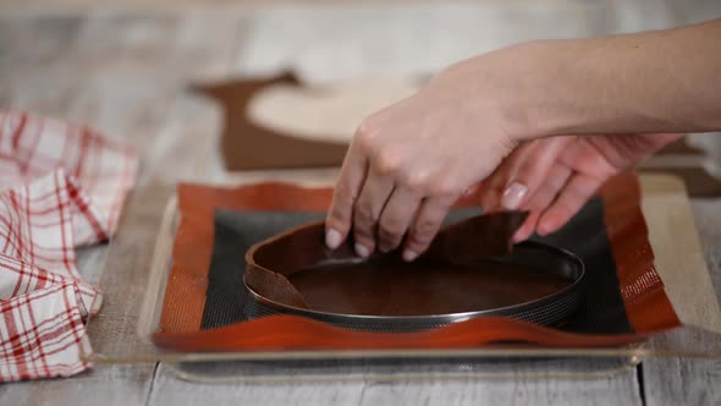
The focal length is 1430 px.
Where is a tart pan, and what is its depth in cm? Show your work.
Pixel: (419, 284)
Edge pixels: (243, 281), (583, 276)
Apparent span = sqrt((583 - 243)^2 + (281 - 276)^2) = 340 px
Actual span: about 21.0 cm
Depth = focal length * actual span / apparent span = 1430 * 21.0 / 340 = 88.3 cm
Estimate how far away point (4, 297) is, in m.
0.866
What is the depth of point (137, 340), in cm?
82.9
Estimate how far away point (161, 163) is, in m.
1.145
